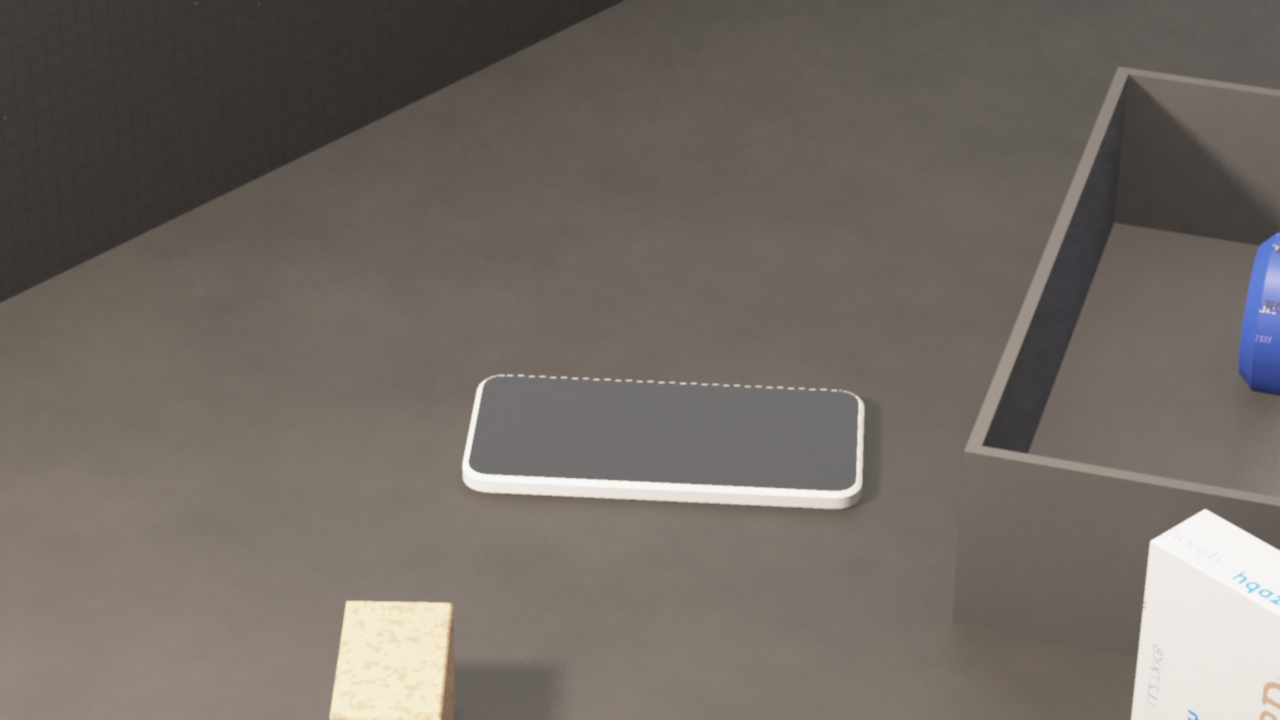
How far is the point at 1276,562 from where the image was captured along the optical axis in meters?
1.19

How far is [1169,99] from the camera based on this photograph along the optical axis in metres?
1.50

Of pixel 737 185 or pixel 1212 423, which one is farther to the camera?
pixel 737 185

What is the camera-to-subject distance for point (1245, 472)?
1379 millimetres

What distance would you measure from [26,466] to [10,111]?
27.7 centimetres

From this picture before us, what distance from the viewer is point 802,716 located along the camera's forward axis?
1.25 metres

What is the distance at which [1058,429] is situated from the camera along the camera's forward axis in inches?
55.22

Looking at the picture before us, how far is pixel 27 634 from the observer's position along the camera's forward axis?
129.0 cm

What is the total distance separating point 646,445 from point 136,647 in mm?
218

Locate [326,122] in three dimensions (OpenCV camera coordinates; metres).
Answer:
(-0.154, -0.117, 1.768)

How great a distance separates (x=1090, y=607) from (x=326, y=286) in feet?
1.24

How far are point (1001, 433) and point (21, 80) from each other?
526 millimetres

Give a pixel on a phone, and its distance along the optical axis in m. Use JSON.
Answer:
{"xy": [666, 442], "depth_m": 1.383}

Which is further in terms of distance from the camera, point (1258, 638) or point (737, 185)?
point (737, 185)

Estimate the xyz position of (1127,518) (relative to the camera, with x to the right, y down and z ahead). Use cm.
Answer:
(17.0, 5.5, 125.6)

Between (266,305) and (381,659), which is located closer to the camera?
(381,659)

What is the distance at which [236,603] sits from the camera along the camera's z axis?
1307mm

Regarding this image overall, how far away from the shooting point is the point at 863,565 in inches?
52.38
